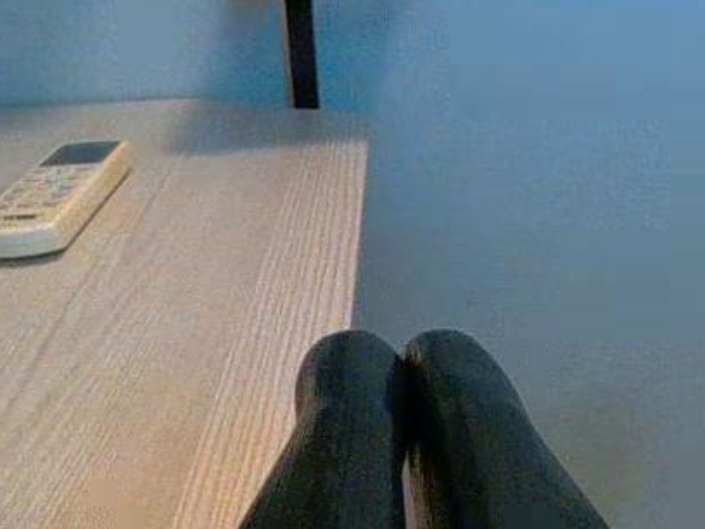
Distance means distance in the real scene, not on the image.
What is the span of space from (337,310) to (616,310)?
462 millimetres

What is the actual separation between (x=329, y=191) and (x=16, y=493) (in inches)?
9.94

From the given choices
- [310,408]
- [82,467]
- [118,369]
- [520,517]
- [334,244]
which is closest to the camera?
[520,517]

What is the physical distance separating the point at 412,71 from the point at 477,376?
1.710 ft

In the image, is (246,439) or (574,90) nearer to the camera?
(246,439)

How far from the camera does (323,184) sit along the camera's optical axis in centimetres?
42.8

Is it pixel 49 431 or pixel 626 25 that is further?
pixel 626 25

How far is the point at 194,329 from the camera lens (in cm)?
29.0

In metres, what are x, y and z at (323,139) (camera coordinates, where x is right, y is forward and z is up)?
(-0.020, 0.499, 0.087)

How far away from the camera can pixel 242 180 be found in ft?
1.441

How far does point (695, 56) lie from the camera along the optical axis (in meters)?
0.564

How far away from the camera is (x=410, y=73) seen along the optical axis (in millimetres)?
578

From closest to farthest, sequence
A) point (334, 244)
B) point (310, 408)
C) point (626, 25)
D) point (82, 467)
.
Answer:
point (310, 408) → point (82, 467) → point (334, 244) → point (626, 25)

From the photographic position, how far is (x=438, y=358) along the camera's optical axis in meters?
0.090

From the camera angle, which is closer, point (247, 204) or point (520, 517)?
point (520, 517)

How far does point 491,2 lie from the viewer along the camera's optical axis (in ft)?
1.804

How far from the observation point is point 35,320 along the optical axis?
0.988 feet

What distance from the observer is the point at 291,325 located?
290mm

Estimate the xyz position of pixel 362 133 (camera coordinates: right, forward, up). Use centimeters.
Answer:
(0.7, 50.6, 9.1)

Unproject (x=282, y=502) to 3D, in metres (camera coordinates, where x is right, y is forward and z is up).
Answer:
(-0.006, 0.063, -0.022)

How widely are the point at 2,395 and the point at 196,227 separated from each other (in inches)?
5.86

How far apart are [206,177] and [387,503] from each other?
0.403 metres

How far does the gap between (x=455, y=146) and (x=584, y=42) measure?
0.416 ft
